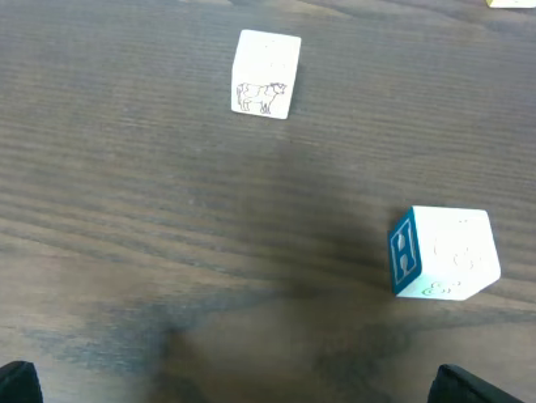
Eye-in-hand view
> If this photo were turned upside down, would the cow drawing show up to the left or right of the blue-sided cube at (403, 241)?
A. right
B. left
A
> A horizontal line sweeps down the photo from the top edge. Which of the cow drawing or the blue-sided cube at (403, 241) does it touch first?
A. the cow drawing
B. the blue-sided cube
A
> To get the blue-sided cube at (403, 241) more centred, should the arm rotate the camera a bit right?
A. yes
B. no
A
